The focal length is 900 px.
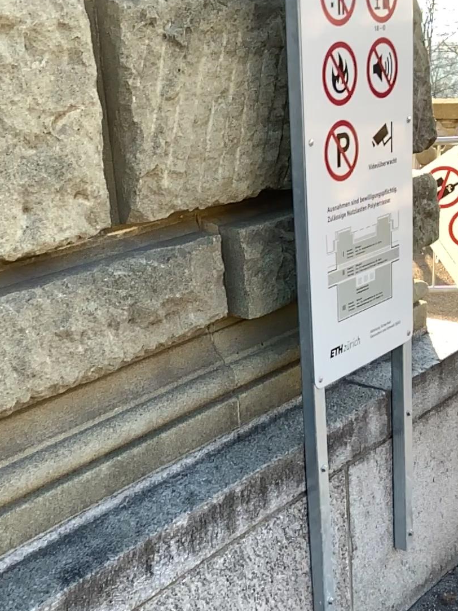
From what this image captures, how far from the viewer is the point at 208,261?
195 cm

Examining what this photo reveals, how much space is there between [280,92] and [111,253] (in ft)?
1.90

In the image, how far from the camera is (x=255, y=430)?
2120 millimetres

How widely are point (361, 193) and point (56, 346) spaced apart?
2.67ft

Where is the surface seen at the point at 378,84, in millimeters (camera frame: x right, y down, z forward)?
(336, -500, 2037)

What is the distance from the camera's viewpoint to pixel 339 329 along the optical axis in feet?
6.80

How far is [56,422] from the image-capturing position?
5.68 feet

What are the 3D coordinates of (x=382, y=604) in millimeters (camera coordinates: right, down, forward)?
(419, 818, 2467)

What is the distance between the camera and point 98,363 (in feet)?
5.70

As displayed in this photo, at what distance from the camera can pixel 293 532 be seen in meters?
2.09

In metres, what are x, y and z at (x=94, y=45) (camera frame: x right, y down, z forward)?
(-0.25, -0.49, 1.68)

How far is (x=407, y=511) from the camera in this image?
2452mm

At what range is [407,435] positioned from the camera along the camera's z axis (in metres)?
2.38

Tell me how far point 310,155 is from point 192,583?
36.4 inches

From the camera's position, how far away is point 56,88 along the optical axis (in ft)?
5.22
